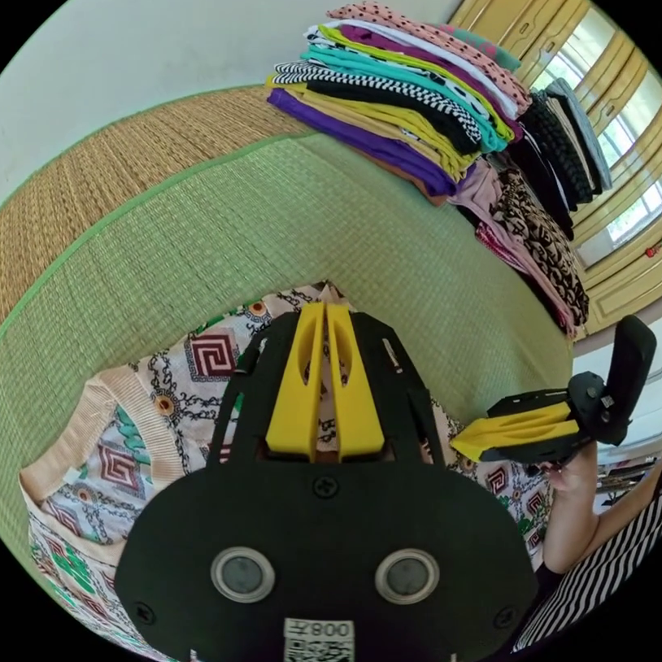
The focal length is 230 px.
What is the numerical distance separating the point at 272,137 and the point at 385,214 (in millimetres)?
267

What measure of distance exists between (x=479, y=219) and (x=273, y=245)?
505 mm

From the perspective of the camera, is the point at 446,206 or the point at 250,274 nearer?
the point at 250,274

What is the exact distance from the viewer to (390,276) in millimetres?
312

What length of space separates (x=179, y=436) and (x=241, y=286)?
169 mm

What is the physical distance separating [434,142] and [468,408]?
17.94 inches

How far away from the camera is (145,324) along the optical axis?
19.1 centimetres

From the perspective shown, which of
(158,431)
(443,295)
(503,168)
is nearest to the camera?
(158,431)

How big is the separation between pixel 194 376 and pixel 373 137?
509 mm

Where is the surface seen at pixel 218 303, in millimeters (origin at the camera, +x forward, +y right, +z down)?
(224, -120, -28)

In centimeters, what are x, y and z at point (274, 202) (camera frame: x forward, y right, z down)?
(28.5, -8.0, -18.2)

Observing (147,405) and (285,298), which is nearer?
(147,405)

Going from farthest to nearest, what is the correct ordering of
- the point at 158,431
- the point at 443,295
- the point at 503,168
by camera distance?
the point at 503,168, the point at 443,295, the point at 158,431

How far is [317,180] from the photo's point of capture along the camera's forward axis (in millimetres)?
322

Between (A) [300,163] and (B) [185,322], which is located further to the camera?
(A) [300,163]

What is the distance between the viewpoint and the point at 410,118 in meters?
0.289

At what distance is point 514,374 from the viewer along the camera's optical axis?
352mm

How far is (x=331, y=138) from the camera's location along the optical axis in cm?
37.9

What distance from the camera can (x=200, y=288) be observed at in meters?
0.221

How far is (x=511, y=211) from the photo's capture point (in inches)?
15.80

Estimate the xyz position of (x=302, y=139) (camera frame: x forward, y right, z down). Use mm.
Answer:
(349, -56, -376)

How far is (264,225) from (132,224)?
7.23 inches

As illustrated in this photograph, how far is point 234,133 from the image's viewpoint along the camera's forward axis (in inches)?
11.89
